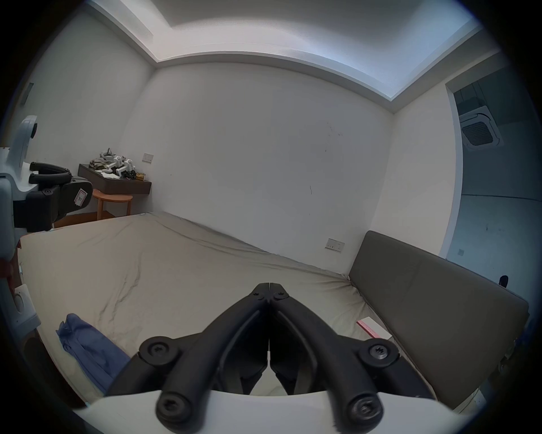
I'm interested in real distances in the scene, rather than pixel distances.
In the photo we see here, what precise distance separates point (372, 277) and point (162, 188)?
211.5cm

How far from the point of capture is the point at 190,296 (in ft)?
1.859

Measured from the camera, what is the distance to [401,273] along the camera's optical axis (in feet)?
2.404

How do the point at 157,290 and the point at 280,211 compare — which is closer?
the point at 157,290

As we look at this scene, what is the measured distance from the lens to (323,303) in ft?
2.772

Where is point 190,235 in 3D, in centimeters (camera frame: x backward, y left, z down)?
(-114.8, 62.5, 14.2)

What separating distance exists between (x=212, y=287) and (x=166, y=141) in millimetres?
1592

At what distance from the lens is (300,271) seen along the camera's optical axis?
1.216 meters

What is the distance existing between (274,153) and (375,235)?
1.133 m

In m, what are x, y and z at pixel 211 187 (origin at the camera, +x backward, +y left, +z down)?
(-1.404, 0.557, -0.276)

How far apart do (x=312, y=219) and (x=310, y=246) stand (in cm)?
25.1

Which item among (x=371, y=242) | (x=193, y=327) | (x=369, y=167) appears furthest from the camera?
(x=369, y=167)

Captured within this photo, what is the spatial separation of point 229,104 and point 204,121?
300 mm

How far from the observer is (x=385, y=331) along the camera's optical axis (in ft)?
1.993

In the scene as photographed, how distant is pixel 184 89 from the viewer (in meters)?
1.290

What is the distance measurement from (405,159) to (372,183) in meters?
0.405

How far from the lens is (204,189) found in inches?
55.46

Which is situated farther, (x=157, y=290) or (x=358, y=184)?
(x=358, y=184)

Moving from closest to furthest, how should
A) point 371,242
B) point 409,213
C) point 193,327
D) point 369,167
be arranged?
point 193,327 → point 409,213 → point 371,242 → point 369,167

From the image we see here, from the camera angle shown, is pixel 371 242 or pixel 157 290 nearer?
pixel 157 290

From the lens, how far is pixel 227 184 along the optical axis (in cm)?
139.4

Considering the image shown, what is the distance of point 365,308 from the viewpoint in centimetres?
86.4

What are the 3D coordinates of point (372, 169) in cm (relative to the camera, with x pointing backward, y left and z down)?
(-130.4, -97.9, -46.5)
